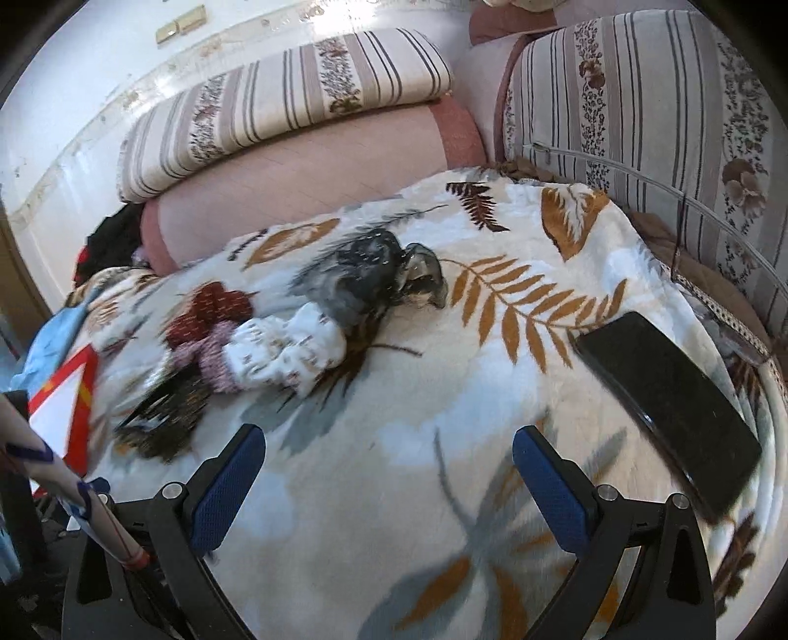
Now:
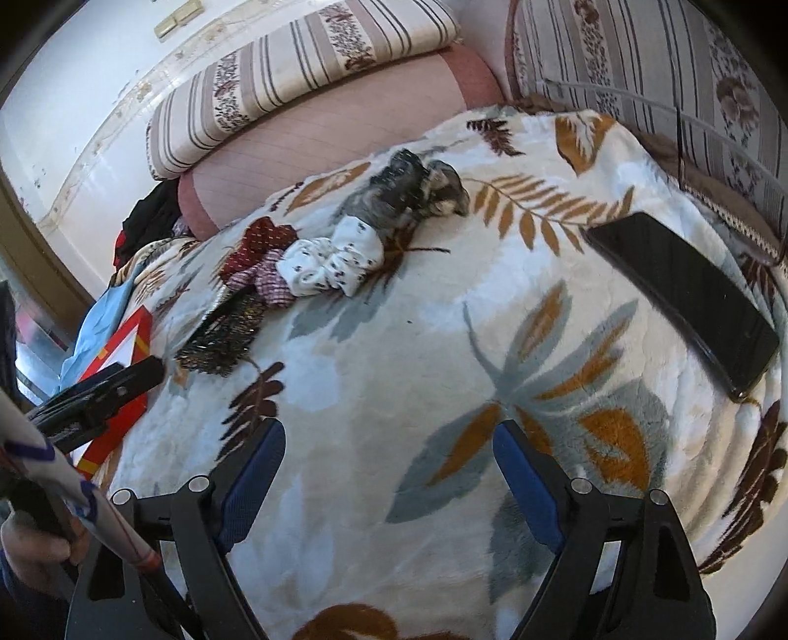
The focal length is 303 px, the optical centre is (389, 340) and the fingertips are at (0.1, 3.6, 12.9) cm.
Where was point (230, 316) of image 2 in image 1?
[172, 396]
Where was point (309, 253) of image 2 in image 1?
[260, 341]
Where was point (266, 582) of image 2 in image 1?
out of view
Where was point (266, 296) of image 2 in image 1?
[211, 380]
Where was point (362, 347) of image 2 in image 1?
[317, 469]
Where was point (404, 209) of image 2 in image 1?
[374, 303]
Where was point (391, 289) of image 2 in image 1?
[352, 397]
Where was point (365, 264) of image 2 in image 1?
[324, 363]
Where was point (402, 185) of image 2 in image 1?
[375, 276]
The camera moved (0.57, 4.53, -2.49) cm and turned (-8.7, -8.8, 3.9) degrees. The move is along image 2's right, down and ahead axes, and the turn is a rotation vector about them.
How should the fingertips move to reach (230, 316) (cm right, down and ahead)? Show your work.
Same point in image 1: (172, 396)
Lens distortion: too large to triangulate
Depth ≈ 23.1 cm
Right of the camera ≈ -13.4 cm
Down from the camera ≈ -2.0 cm
From the fingertips = (right, down, depth) - fingertips = (-13.4, -2.0, 23.1) - (0.1, 3.6, 12.9) = (-13.5, -5.6, 10.2) cm
Between the fingers? no
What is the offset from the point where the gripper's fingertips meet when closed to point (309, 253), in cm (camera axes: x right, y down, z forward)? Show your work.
Same point in image 1: (260, 341)
Lens distortion: too large to triangulate
Depth ≈ 23.2 cm
Right of the camera ≈ -6.5 cm
Down from the camera ≈ -7.0 cm
From the fingertips = (right, down, depth) - fingertips = (-6.5, -7.0, 23.2) - (0.1, 3.6, 12.9) = (-6.6, -10.6, 10.3) cm
Between the fingers? no
